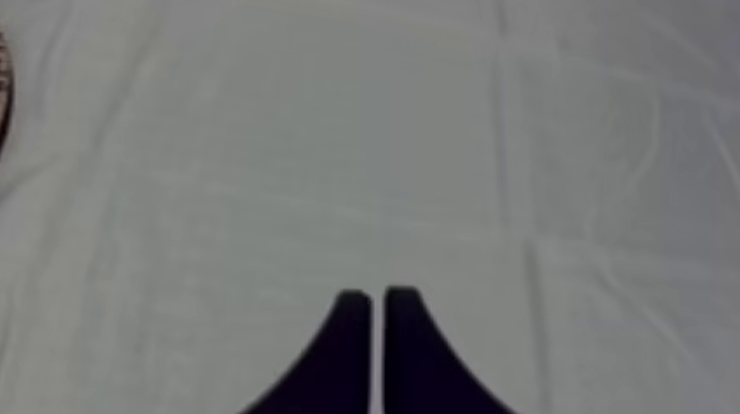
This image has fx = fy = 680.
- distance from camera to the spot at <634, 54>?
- ~491 mm.
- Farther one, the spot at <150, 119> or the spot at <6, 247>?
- The spot at <150, 119>.
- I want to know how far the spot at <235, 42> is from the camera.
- ~415 mm.
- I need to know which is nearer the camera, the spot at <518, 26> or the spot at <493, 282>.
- The spot at <493, 282>.
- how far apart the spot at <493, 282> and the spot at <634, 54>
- ~267 mm.
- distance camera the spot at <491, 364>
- ~302 mm.
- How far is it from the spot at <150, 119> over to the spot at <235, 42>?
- ~85 mm.
